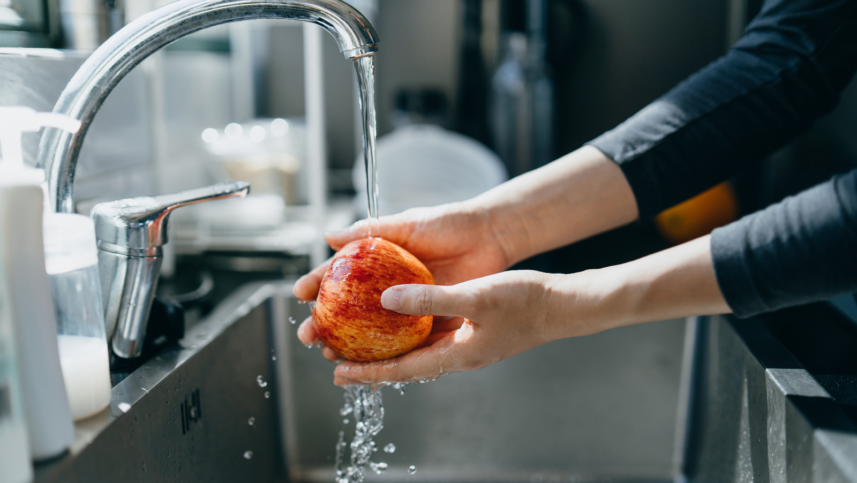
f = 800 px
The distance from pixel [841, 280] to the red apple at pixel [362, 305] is 29.0 centimeters.
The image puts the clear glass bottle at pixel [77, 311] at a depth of 46.0 centimeters.
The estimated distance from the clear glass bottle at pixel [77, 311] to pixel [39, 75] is 21.8 centimeters.
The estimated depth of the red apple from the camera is 53.2 centimeters.
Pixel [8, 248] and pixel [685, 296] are 37.7 centimeters apart.
